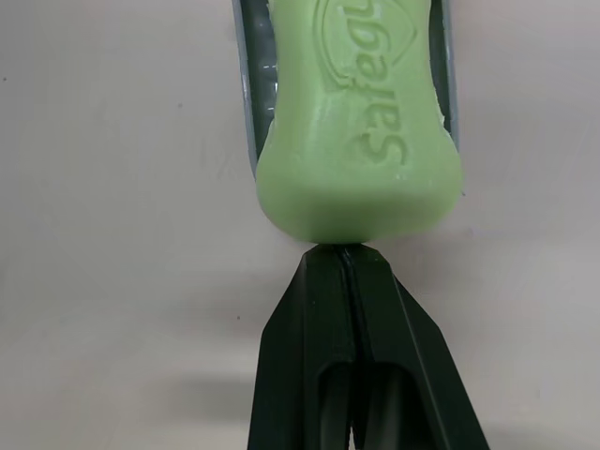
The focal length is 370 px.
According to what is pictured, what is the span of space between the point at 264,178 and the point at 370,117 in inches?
1.00

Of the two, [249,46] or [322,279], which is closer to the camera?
[322,279]

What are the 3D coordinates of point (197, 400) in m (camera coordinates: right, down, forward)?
(-0.033, 0.056, 0.116)

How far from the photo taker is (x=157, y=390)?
0.384 feet

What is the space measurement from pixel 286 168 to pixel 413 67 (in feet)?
0.115

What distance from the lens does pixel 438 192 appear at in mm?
79

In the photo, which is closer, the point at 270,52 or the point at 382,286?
the point at 382,286

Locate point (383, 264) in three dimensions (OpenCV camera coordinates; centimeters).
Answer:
(1.7, 0.8, 7.7)

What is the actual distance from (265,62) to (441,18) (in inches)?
1.91

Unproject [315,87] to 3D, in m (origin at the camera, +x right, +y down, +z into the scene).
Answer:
(0.003, -0.028, 0.074)

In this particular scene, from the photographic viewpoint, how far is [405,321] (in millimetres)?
63

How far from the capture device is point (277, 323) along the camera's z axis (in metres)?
0.069

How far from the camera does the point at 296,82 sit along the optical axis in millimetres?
77

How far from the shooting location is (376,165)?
0.243 feet

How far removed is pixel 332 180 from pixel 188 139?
0.215ft

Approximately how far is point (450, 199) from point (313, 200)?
0.104 ft

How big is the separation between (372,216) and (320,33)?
0.039 meters

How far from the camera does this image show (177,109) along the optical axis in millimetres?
119

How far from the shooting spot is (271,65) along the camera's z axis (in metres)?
0.098

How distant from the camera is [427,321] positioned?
2.64 inches

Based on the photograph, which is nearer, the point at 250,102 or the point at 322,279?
the point at 322,279
